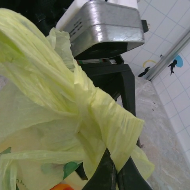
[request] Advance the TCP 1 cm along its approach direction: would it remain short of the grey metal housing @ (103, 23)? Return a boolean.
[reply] true
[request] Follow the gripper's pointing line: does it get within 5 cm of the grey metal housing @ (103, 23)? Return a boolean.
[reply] false
